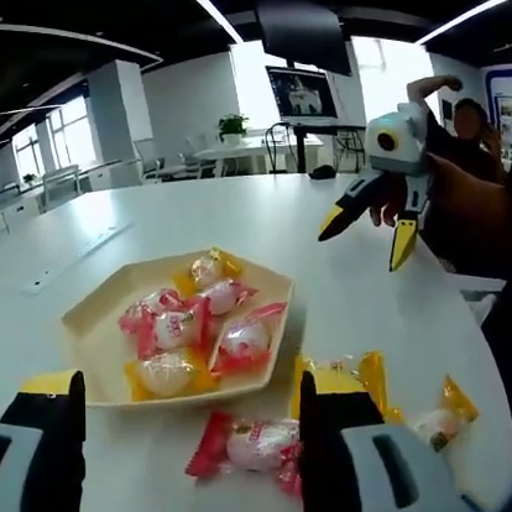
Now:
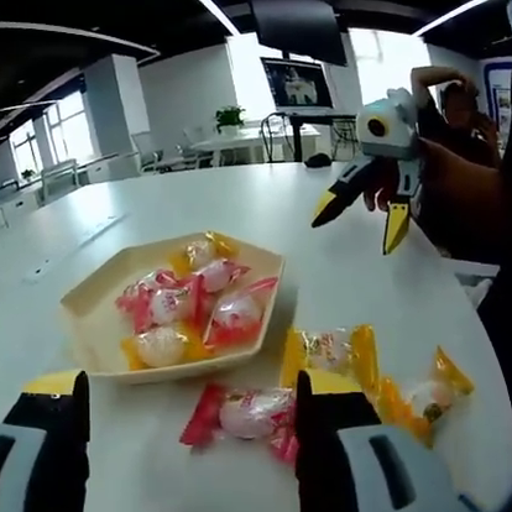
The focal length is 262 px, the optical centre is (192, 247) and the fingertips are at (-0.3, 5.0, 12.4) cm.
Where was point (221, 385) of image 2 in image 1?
[227, 414]
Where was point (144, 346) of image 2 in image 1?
[148, 374]
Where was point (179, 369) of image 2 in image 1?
[185, 400]
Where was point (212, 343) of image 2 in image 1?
[218, 370]
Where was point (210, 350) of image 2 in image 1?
[217, 378]
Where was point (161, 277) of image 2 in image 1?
[165, 298]
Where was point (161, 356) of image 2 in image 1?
[165, 385]
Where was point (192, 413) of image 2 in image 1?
[198, 444]
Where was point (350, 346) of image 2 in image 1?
[359, 374]
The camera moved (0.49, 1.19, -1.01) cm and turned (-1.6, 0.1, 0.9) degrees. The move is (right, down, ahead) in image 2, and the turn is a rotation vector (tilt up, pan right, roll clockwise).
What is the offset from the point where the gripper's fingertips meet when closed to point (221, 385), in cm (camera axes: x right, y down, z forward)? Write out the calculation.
Match in image 1: (227, 414)
Lens distortion: too large to triangulate
Depth ≈ 15.9 cm
Right of the camera ≈ 2.0 cm
Down from the camera ≈ 9.4 cm
Offset = (right, down, depth) − fingertips = (2.0, 9.4, 15.9) − (-0.3, 5.0, 12.4) = (2.3, 4.4, 3.5) cm
Between the fingers? no
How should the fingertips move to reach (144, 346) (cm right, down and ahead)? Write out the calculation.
Match in image 1: (148, 374)
Lens distortion: too large to triangulate
Depth ≈ 16.9 cm
Right of the camera ≈ -3.3 cm
Down from the camera ≈ 6.9 cm
Offset = (right, down, depth) − fingertips = (-3.3, 6.9, 16.9) − (-0.3, 5.0, 12.4) = (-3.0, 1.9, 4.5) cm
Between the fingers? no
